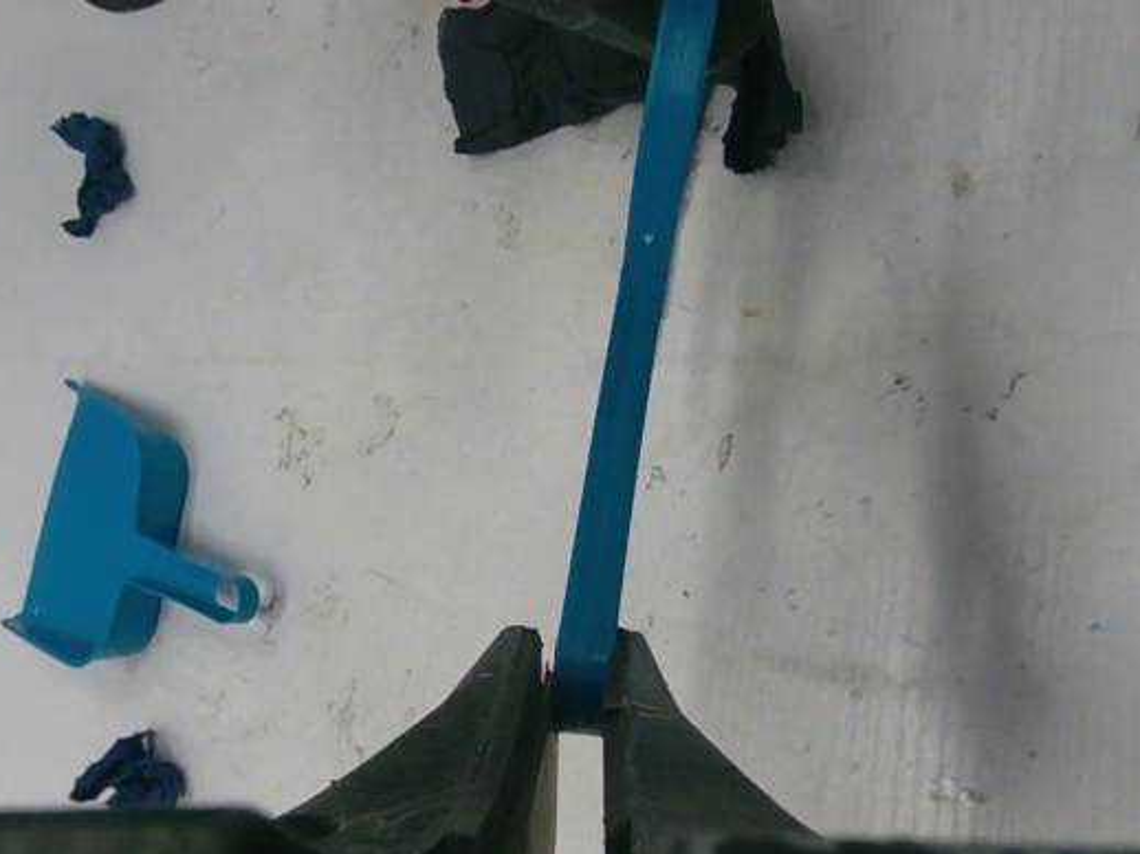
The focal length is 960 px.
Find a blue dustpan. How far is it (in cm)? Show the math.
Position in the image: (113, 566)
Opposite edges: (120, 653), (176, 443)
Span in the image = sqrt((176 - 120)^2 + (653 - 443)^2) = 217 px
Actual span ≈ 9.6 cm
Distance = focal length * actual span / span in the image = 960 * 9.6 / 217 = 42.5 cm
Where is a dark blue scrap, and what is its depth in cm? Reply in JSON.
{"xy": [89, 133], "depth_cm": 47.8}
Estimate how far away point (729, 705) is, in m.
0.276
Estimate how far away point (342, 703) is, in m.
0.360
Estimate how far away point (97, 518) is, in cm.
44.2
